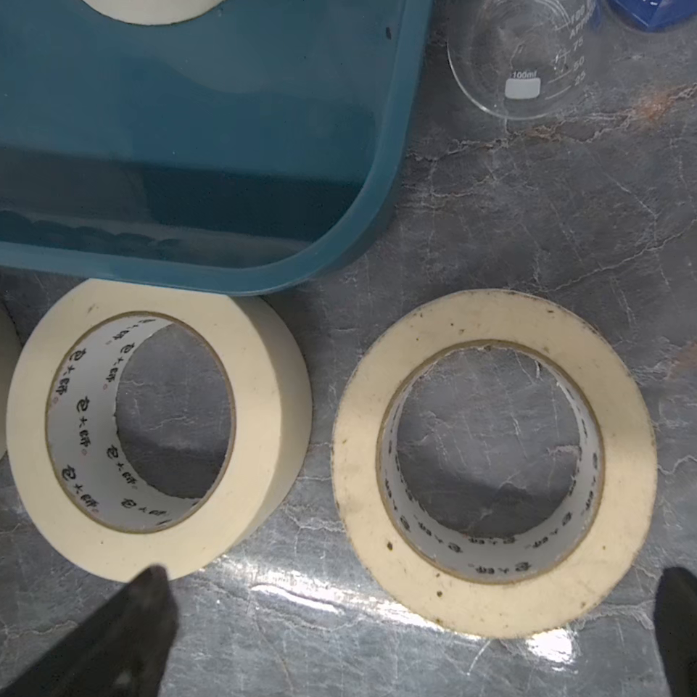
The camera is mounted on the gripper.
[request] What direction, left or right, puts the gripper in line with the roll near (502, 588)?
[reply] Looks like right.
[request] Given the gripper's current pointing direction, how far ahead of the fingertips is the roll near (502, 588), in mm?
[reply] The roll near (502, 588): 52 millimetres.
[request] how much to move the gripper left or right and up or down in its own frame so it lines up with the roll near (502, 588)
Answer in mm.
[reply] Move the gripper 32 millimetres right and 68 millimetres down.
